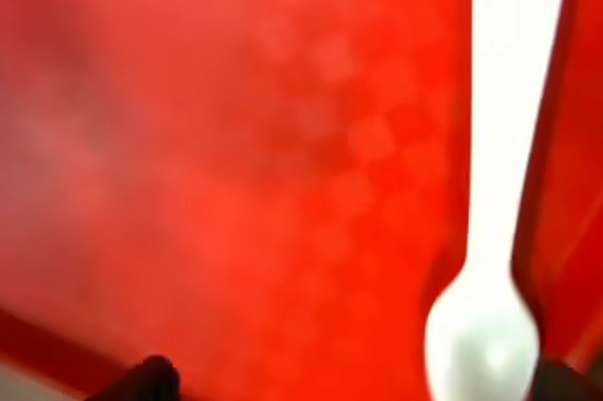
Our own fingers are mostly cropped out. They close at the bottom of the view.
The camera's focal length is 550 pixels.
(1) does the gripper need to shift right to line up with the white spoon
Solution: Yes
(2) would 40 mm of forward travel leave the gripper short of the white spoon
Solution: Yes
